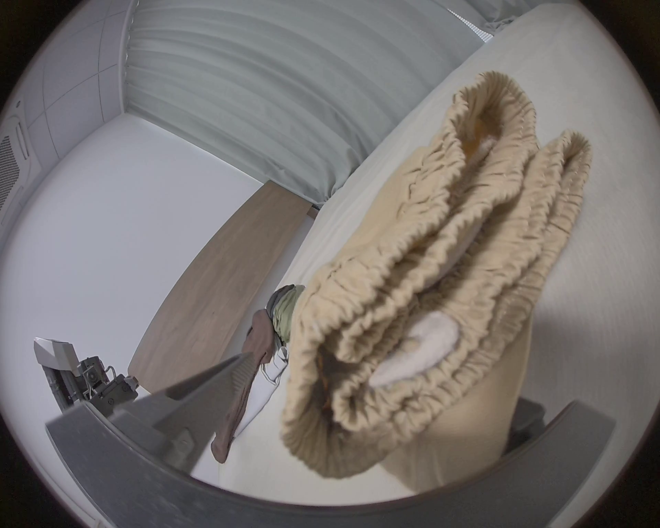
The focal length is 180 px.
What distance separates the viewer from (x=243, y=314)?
0.83m

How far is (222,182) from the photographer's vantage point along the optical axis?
1.12 m

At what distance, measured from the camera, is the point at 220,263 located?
876 mm

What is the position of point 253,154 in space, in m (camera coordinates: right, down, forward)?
(-0.555, -0.803, 1.122)

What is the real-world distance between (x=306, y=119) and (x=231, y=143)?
0.64 meters

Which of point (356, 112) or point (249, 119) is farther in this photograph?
point (249, 119)

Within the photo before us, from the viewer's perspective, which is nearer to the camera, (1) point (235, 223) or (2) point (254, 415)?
(2) point (254, 415)

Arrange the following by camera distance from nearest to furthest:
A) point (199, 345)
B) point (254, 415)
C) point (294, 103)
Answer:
point (254, 415) → point (199, 345) → point (294, 103)

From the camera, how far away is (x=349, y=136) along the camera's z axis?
0.89 m

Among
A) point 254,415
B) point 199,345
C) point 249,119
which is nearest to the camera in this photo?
point 254,415

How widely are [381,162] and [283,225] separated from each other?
78.7cm

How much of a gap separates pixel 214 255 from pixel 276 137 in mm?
833

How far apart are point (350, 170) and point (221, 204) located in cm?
88.2

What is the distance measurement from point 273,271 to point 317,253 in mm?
552

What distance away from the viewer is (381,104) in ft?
2.29

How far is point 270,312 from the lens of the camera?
0.44m

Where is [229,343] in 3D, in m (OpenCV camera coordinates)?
(-0.484, 0.381, 0.745)

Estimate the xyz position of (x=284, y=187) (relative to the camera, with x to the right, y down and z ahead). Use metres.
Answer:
(-0.342, -0.581, 1.270)

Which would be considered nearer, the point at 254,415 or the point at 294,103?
the point at 254,415

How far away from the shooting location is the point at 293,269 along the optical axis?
0.77 m

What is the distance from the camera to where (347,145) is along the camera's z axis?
903 mm

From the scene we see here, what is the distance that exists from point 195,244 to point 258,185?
0.66 meters

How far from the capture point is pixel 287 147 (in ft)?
3.38
